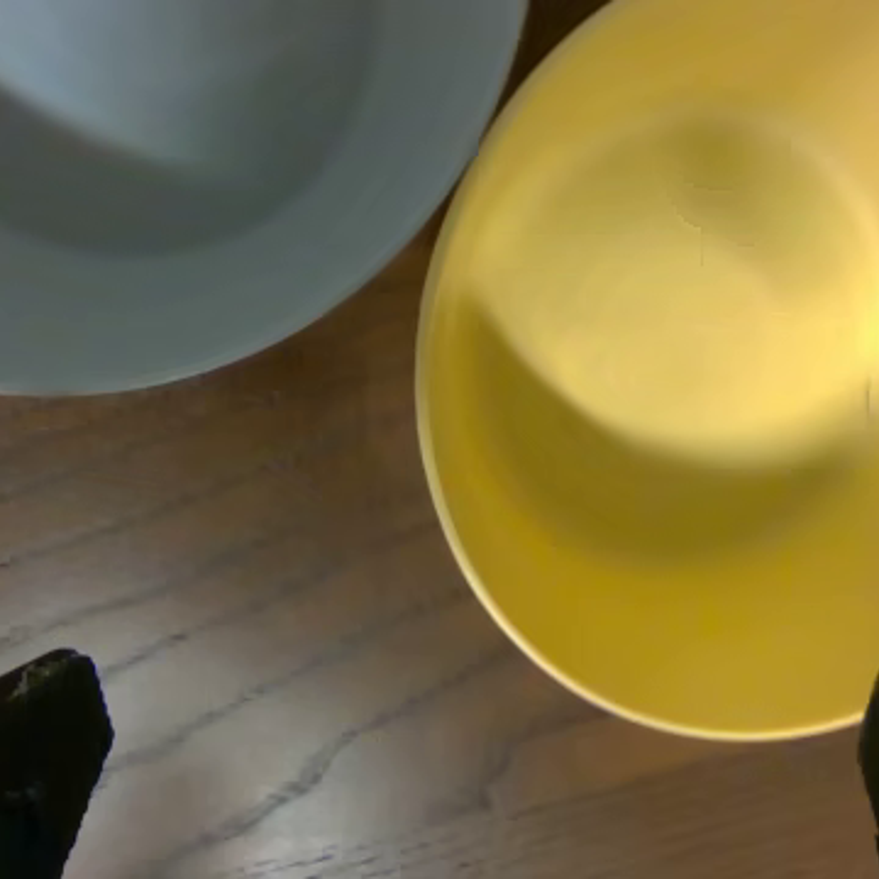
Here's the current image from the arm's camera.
Should the camera pan right to bring the yellow bowl seen at (789, 325) to the centre of the shot? Yes.
If the camera were level and pointing due south, would the white bowl seen at (47, 196) be toward the west or east? East.
